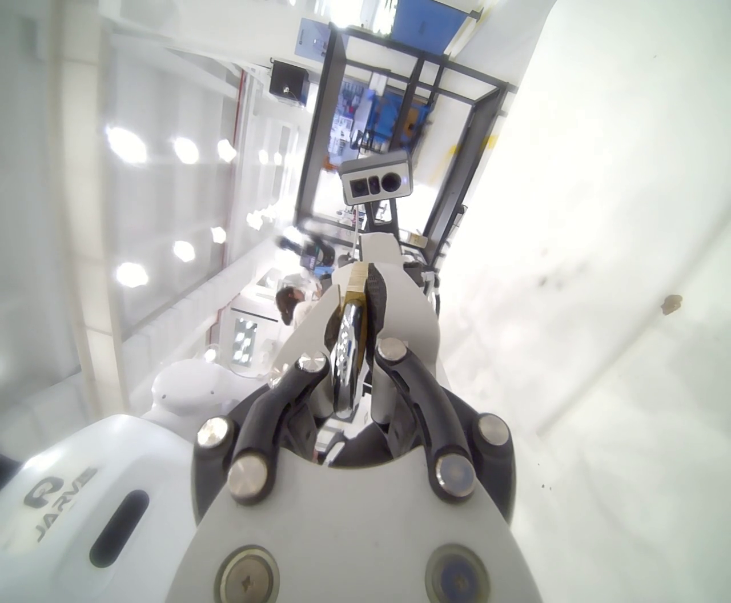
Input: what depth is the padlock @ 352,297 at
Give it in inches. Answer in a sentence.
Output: Relative to the camera, the padlock @ 352,297 sits at a depth of 4.6 inches.
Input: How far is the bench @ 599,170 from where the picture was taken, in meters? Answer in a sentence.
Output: Looking through the camera, the bench @ 599,170 is about 0.248 meters away.
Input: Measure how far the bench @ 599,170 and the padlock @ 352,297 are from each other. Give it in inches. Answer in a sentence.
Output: A string stretched from the bench @ 599,170 to the padlock @ 352,297 would measure 11.6 inches.
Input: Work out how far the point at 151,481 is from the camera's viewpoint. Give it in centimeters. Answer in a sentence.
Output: Looking through the camera, the point at 151,481 is about 28.2 centimeters away.
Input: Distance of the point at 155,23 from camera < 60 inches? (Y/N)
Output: N
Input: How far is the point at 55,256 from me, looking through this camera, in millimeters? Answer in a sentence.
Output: In camera coordinates, the point at 55,256 has a depth of 3034 millimeters.
